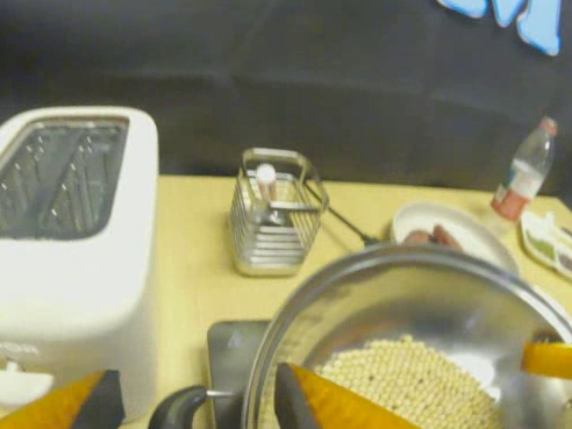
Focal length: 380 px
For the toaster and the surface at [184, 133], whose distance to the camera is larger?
Seen from the camera, of the toaster and the surface at [184, 133] the further one is the surface at [184, 133].
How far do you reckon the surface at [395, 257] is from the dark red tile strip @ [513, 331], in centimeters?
This photo doesn't show any dark red tile strip.
